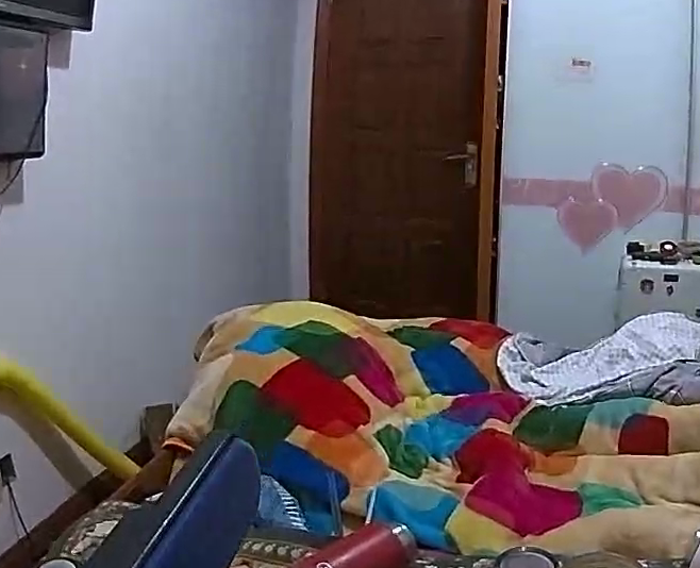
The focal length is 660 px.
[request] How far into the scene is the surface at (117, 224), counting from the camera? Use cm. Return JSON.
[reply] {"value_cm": 189.6}
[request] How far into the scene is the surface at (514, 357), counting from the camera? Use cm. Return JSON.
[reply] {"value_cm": 133.8}
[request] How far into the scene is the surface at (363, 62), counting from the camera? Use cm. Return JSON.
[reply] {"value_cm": 307.1}
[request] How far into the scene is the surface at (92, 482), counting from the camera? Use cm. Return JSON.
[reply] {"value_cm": 174.7}
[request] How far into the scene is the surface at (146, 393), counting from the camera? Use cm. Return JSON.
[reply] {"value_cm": 207.6}
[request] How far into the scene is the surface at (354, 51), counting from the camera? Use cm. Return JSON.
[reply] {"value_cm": 307.4}
